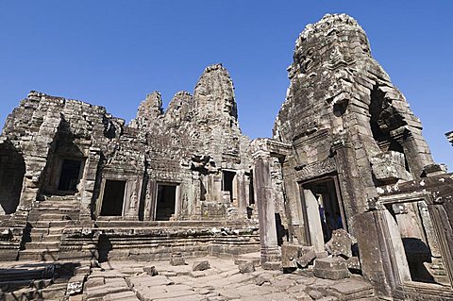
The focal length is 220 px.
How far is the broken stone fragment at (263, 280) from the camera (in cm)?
467.6
